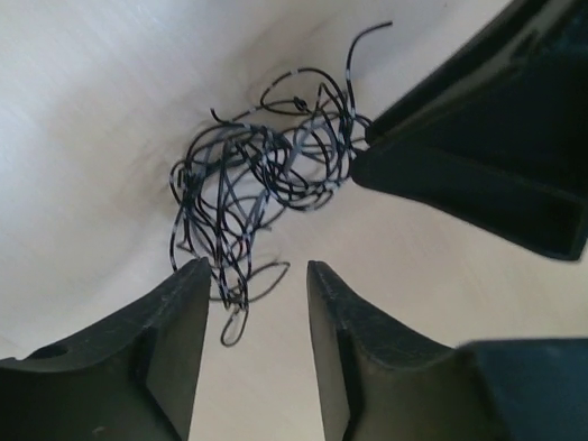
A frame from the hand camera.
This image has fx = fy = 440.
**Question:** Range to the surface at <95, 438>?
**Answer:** Around 6.0 centimeters

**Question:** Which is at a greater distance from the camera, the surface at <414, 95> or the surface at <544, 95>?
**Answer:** The surface at <414, 95>

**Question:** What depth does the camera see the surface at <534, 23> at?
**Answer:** Around 10.5 centimeters

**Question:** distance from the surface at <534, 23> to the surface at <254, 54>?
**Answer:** Around 12.0 centimeters

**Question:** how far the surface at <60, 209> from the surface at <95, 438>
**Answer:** Around 14.0 centimeters

